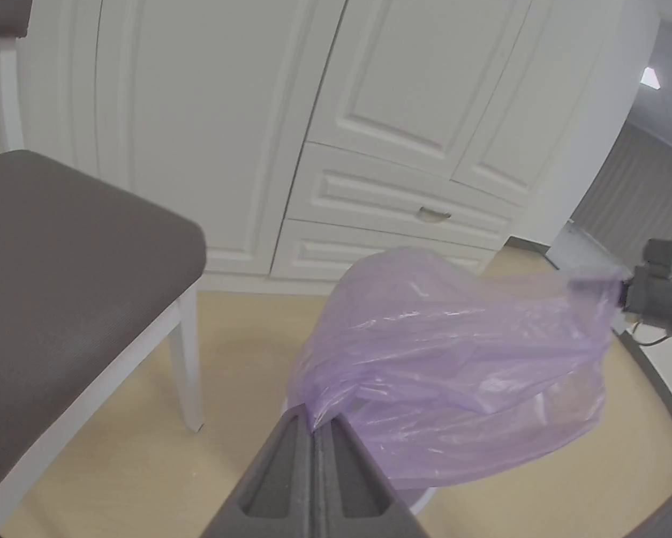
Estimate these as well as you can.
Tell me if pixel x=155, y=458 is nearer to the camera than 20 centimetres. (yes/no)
no
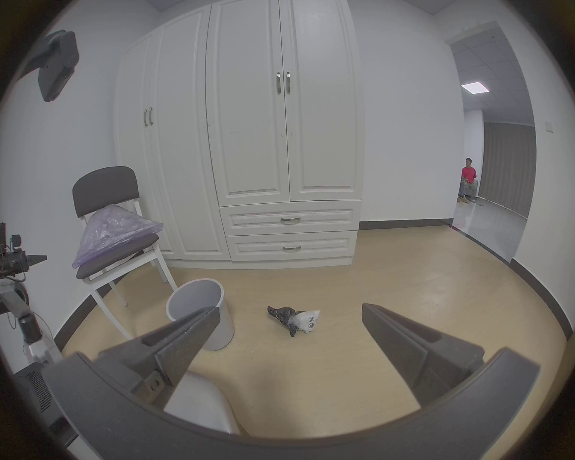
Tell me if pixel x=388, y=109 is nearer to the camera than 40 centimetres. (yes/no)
no
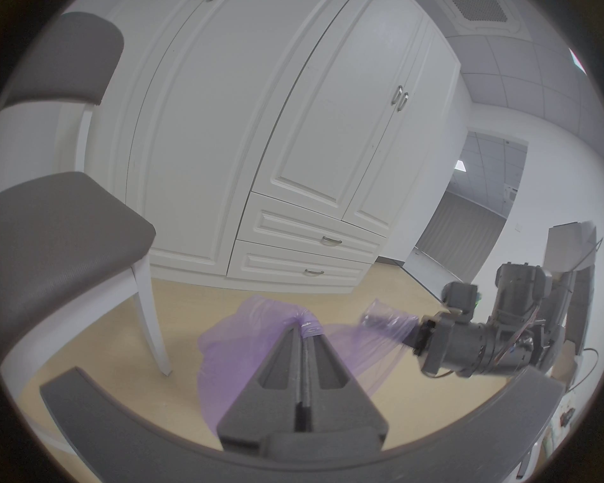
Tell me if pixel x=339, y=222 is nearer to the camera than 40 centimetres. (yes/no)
no
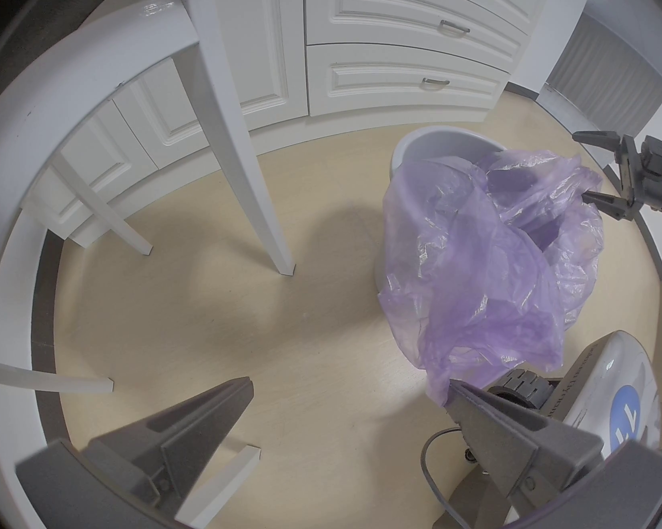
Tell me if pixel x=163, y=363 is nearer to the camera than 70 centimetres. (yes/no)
yes
